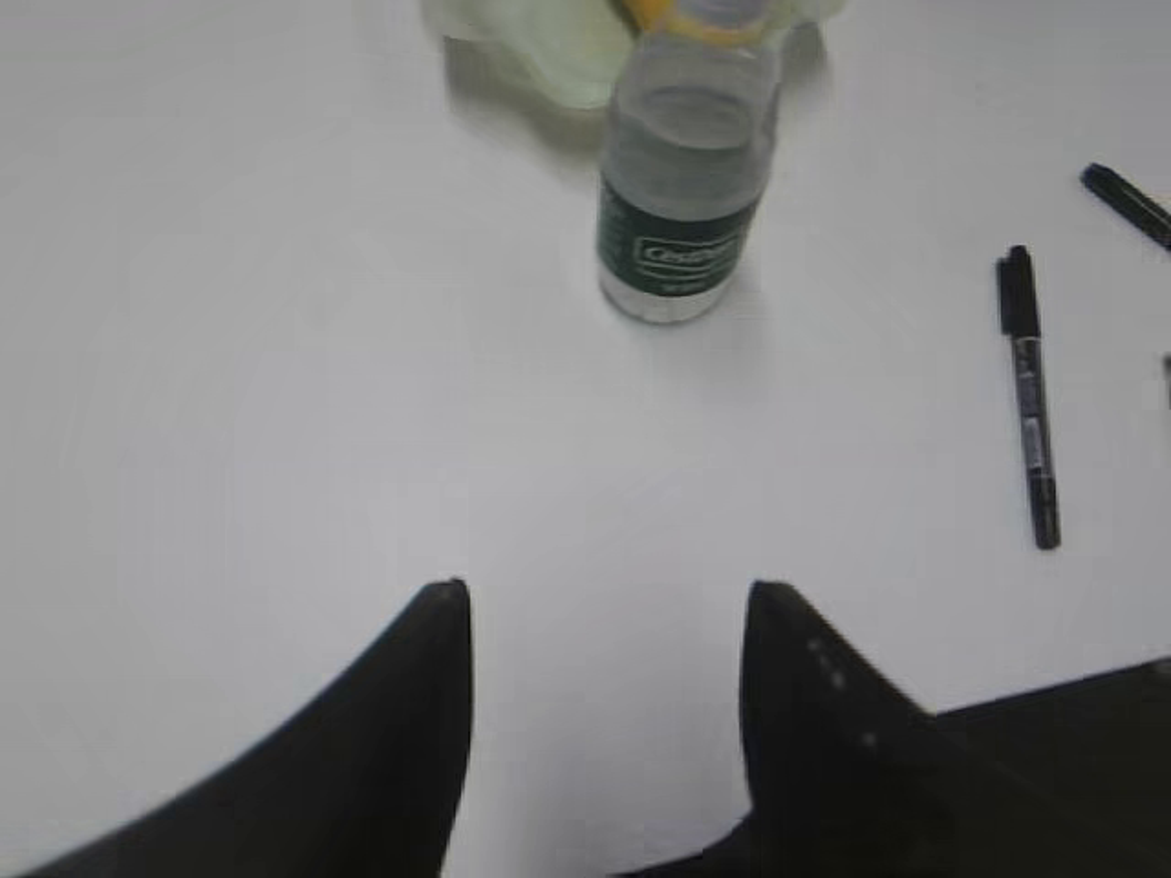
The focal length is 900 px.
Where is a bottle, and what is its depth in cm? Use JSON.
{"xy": [692, 105], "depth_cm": 28.3}
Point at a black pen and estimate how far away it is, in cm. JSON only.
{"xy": [1018, 291], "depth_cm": 39.7}
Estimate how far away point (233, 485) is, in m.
0.35
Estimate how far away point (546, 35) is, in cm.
45.9
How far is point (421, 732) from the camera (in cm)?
9.1
